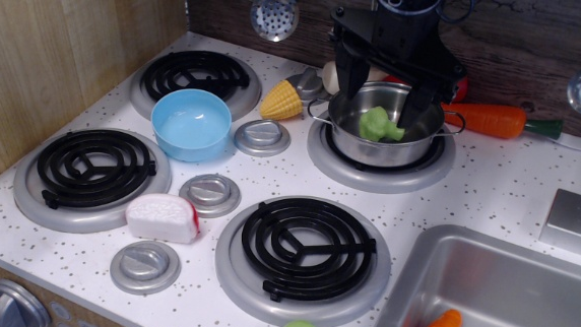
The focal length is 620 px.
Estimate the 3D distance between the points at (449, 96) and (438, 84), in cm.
1.2
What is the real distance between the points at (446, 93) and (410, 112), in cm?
3.1
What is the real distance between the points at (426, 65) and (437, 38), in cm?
2.5
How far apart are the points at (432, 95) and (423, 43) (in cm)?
3.7
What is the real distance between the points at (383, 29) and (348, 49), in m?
0.04
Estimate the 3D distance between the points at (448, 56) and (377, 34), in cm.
5.1
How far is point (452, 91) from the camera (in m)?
0.43
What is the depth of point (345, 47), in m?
0.44
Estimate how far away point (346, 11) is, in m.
0.43
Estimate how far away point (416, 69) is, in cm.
43.5
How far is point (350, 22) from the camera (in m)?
0.43
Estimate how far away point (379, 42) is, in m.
0.42
